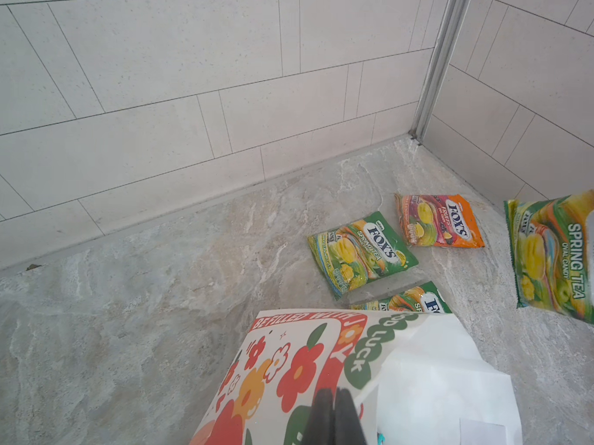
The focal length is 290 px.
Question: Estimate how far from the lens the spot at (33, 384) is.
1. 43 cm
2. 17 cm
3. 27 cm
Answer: 1

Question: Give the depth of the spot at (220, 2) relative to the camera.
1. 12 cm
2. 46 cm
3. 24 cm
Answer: 2

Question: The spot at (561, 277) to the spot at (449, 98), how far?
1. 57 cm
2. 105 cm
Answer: 1

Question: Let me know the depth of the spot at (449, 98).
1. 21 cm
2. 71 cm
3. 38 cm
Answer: 2

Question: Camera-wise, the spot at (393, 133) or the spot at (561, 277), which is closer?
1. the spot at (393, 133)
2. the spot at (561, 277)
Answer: 2

